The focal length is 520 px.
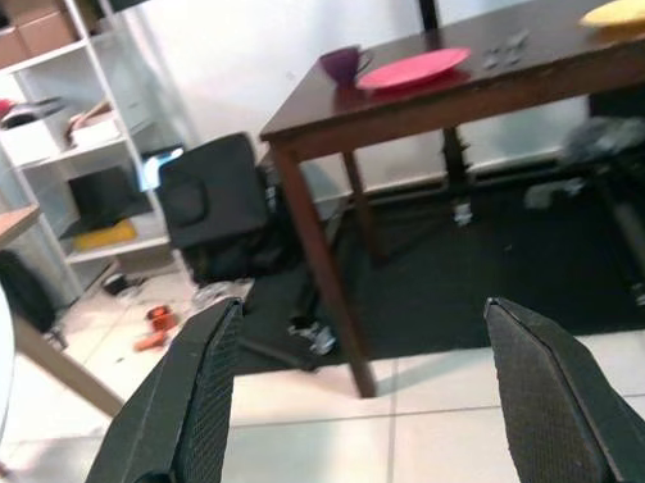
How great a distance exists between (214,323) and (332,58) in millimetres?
1009

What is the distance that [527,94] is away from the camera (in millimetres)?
803

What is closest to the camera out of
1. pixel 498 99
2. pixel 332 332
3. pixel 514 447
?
pixel 514 447

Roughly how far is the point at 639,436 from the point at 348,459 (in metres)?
1.036

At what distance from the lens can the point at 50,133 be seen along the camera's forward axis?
171.6 cm

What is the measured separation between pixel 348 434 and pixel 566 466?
1069mm

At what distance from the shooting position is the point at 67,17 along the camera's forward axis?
161.2 centimetres

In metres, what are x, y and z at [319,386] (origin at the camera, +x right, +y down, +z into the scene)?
(-0.007, 0.342, 1.225)

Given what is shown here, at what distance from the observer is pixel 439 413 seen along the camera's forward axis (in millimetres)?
1065

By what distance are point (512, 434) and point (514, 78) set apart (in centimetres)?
79.4

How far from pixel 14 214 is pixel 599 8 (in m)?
1.069

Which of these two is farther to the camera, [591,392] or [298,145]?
[298,145]

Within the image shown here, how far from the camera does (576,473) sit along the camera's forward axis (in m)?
0.072

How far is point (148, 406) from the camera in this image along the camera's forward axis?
7.4 centimetres

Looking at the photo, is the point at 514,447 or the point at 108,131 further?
the point at 108,131

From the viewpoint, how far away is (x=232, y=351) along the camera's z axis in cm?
10.0

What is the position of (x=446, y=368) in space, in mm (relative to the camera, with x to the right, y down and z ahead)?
(277, 284, 1166)

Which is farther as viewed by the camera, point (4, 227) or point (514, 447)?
point (4, 227)

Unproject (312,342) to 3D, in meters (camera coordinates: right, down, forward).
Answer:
(-0.027, 0.261, 1.339)

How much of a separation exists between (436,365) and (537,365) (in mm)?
1149

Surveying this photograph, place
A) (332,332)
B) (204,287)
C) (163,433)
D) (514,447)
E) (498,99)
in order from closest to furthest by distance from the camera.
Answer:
(163,433) → (514,447) → (498,99) → (332,332) → (204,287)

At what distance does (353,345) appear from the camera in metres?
1.076

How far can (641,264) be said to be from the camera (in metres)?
1.133
